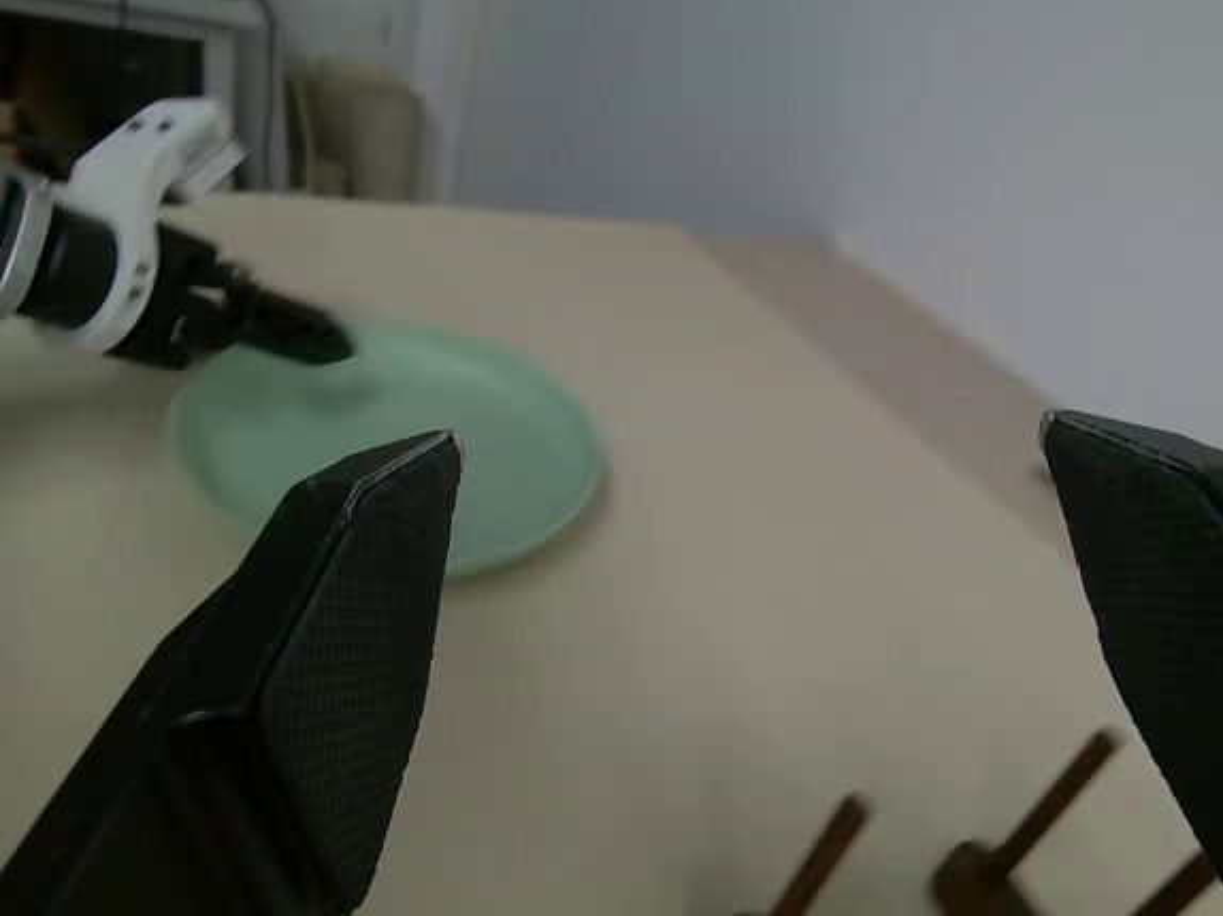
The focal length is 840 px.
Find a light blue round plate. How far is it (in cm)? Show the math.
Location: (258, 420)
Opposite edges: (176, 397), (595, 485)
Apparent size = sqrt((595 - 176)**2 + (485 - 397)**2) = 428 px
Actual size ~ 19.7 cm
Depth = focal length * actual size / apparent size = 840 * 19.7 / 428 = 38.7 cm
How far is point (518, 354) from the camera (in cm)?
52.9
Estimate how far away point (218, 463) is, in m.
0.37
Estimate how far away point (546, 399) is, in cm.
48.0
